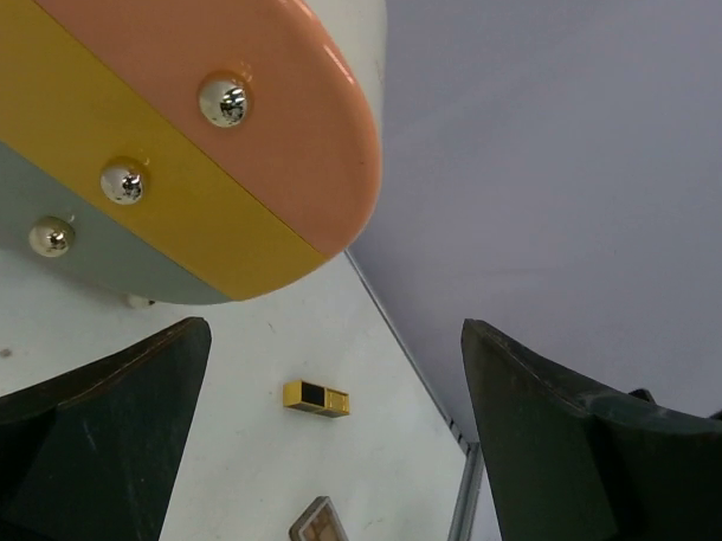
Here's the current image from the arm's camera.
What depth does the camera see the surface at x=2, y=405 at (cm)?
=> Approximately 7.7 centimeters.
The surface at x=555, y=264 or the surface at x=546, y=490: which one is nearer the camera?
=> That would be the surface at x=546, y=490.
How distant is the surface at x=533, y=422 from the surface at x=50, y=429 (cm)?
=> It comes to 8.6 centimeters.
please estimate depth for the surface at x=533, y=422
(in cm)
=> 9.2 centimeters or so.
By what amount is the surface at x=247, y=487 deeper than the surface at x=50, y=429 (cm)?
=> About 30.8 centimeters.
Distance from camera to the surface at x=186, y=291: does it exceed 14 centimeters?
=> yes
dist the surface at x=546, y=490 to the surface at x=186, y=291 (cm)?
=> About 26.8 centimeters apart.
